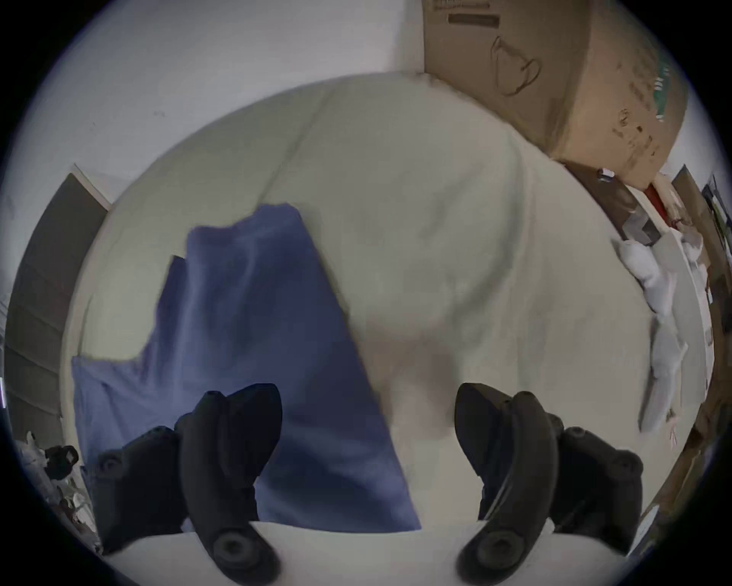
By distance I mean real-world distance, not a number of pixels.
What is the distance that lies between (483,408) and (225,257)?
7.65 inches

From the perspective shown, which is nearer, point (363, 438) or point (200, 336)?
point (363, 438)

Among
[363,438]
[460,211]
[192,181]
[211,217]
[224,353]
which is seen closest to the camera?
[363,438]

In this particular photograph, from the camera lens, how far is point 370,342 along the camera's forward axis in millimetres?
125

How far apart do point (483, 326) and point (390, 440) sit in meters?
0.087

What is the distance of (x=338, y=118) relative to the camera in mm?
264

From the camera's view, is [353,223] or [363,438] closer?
[363,438]

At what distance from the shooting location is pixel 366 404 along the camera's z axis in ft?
0.360

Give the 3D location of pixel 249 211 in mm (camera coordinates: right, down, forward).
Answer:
(-118, -82, 189)

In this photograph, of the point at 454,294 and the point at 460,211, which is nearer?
the point at 454,294

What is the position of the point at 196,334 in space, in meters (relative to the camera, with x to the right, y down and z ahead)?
(-0.128, 0.030, 0.129)

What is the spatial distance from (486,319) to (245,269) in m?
0.171

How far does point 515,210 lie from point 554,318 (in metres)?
0.102

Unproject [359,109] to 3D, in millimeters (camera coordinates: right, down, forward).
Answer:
(-10, -306, 275)

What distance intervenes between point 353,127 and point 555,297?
12.06 inches

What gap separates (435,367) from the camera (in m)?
0.116

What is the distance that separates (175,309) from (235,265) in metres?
0.080

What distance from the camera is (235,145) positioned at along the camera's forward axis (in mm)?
280

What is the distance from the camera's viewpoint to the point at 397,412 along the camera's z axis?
0.352ft

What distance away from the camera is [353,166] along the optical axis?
0.654ft

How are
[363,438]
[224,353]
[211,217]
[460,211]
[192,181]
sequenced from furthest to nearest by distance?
[192,181] > [211,217] > [460,211] > [224,353] > [363,438]

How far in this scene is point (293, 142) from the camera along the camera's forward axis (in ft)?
0.793

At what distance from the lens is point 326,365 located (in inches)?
4.77
